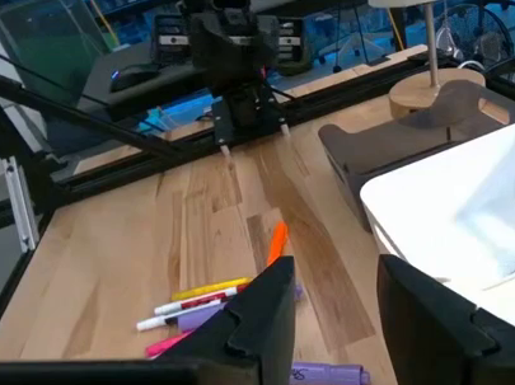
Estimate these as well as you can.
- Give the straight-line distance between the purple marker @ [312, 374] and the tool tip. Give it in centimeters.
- About 23.4 cm
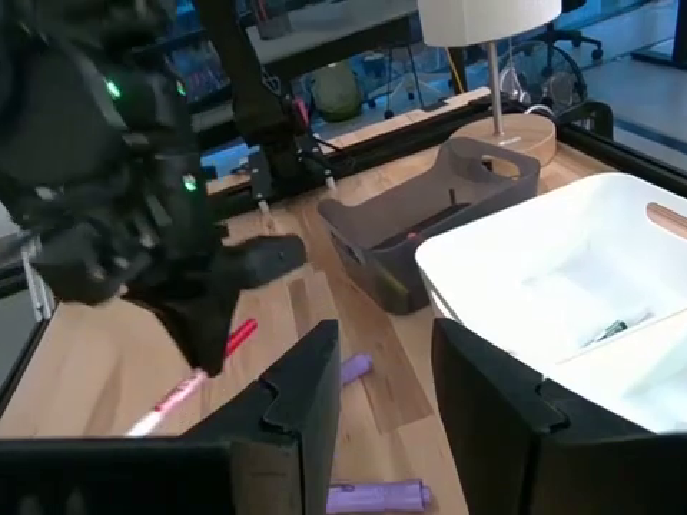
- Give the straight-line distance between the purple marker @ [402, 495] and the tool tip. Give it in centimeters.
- About 22.8 cm
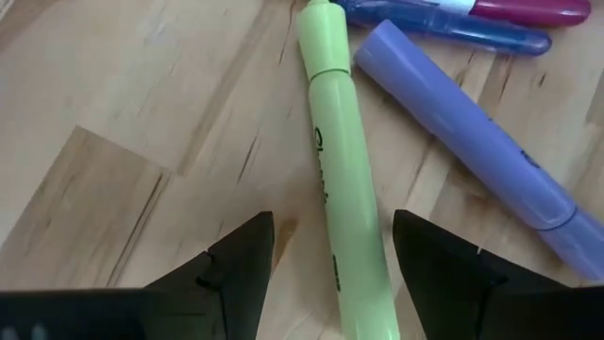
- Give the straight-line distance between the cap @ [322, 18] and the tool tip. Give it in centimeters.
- About 7.0 cm
